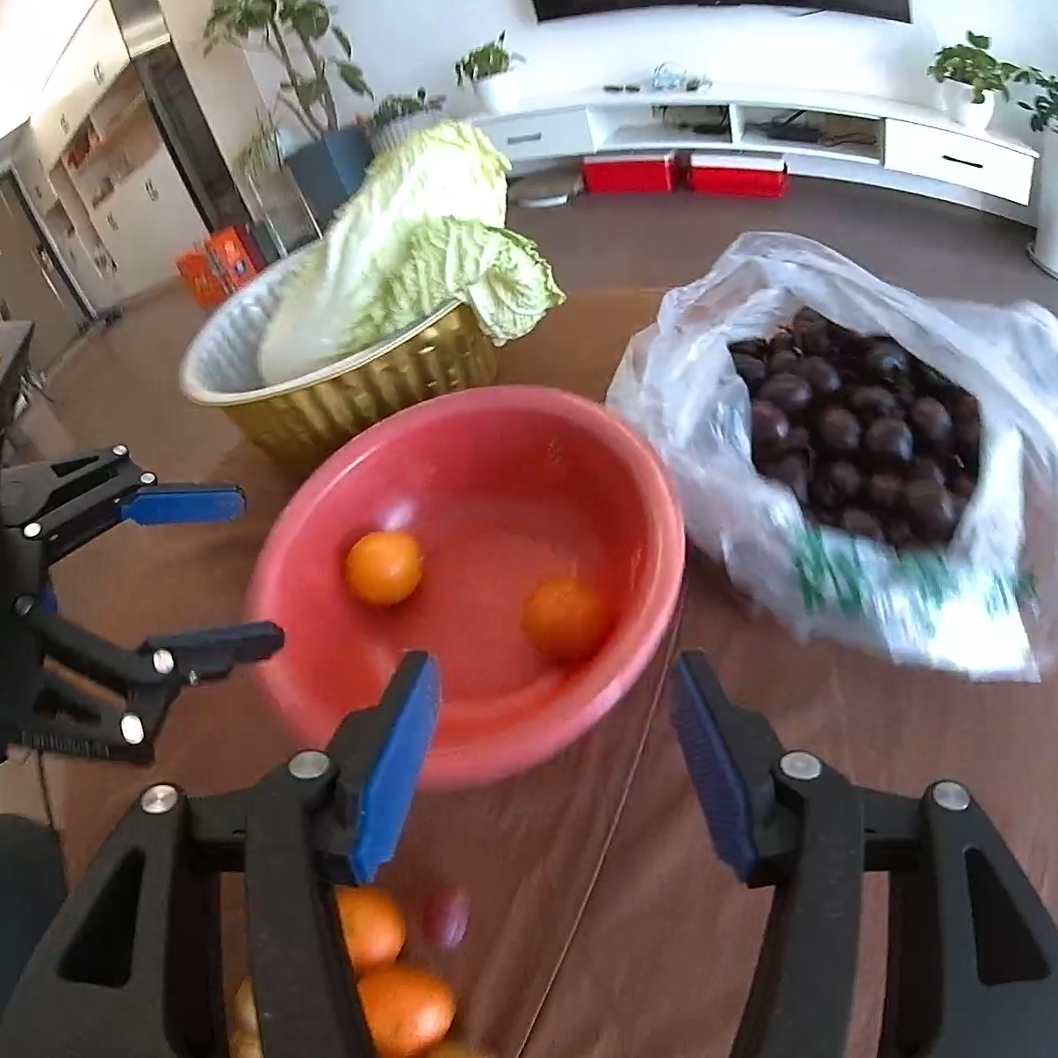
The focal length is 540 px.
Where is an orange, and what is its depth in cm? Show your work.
Pixel: (382, 564)
Opposite edges: (383, 531), (383, 606)
Size in pixels = 606 - 531 = 75 px
True size ≈ 3.7 cm
Depth = focal length × true size / size in pixels = 540 × 3.7 / 75 = 26.6 cm
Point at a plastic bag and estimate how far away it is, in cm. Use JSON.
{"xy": [996, 604], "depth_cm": 17.4}
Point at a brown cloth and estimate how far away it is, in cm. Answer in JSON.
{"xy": [606, 932], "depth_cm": 16.1}
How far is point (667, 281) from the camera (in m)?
1.292
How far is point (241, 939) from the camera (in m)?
0.171
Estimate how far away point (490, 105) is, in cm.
156.1
